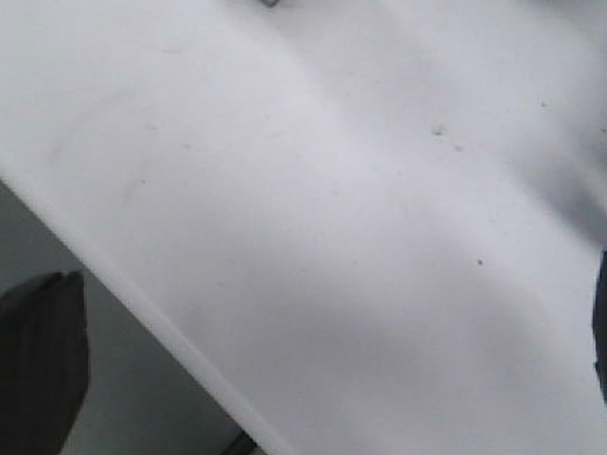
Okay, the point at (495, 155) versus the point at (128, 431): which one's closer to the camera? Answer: point at (495, 155)
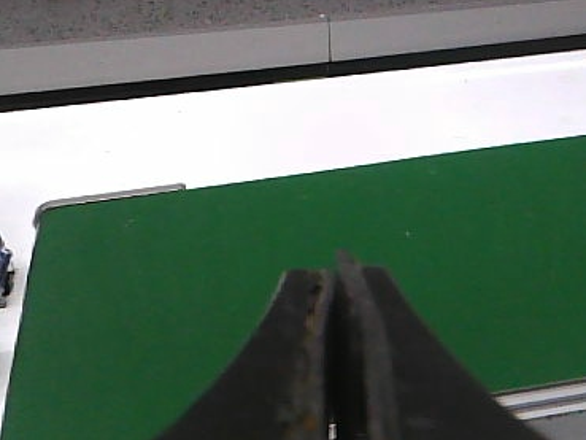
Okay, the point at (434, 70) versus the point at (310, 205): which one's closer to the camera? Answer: point at (310, 205)
